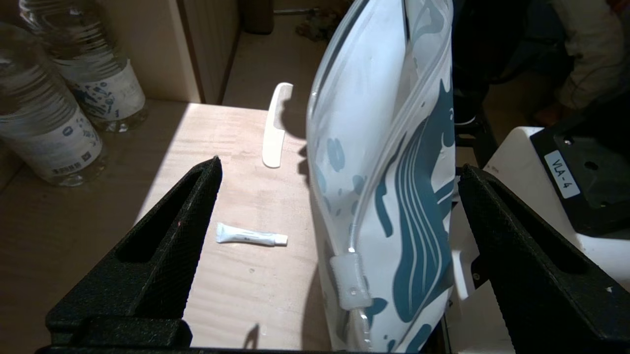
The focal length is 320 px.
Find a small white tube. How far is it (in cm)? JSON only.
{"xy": [251, 237], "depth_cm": 32.5}
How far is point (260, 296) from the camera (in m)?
0.297
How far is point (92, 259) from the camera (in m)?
0.303
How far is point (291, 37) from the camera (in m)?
1.941
